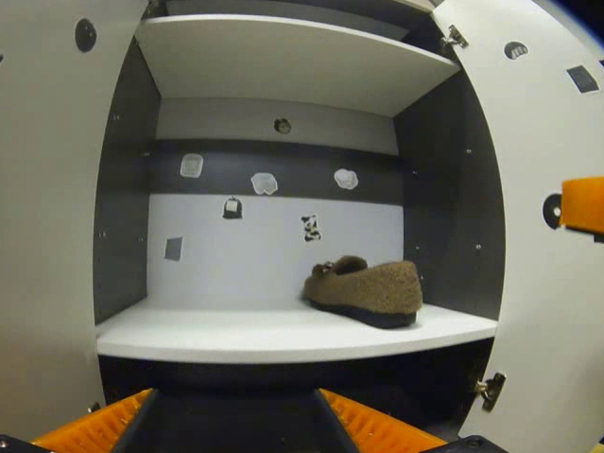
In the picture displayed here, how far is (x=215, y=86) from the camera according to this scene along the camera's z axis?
0.487 metres

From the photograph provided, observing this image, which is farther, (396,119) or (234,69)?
(396,119)

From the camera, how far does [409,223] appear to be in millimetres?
571

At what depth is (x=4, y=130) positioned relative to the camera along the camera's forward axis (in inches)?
3.53

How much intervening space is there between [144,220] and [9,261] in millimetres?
358

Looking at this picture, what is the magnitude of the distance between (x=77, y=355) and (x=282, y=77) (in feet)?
1.751

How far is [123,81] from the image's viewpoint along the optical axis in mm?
288

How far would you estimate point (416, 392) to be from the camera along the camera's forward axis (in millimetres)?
439

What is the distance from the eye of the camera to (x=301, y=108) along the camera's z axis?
562 mm

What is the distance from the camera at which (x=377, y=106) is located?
57.3 centimetres

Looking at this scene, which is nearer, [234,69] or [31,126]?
[31,126]

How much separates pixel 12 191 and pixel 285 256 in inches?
17.87

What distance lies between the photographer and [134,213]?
39.6 centimetres

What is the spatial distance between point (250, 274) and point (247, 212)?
12.4cm

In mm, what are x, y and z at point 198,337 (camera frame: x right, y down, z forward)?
(-98, 122, 262)

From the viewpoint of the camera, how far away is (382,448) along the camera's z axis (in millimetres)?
82

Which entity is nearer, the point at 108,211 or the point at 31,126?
the point at 31,126

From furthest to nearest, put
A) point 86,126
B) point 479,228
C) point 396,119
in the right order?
point 396,119, point 479,228, point 86,126

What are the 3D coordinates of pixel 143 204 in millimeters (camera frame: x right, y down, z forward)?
(-253, -46, 439)

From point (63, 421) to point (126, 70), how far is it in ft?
1.416

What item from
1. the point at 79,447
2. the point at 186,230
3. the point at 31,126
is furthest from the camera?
the point at 186,230

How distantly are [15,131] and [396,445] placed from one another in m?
0.247

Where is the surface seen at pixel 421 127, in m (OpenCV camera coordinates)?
(0.233, -0.215, 0.518)
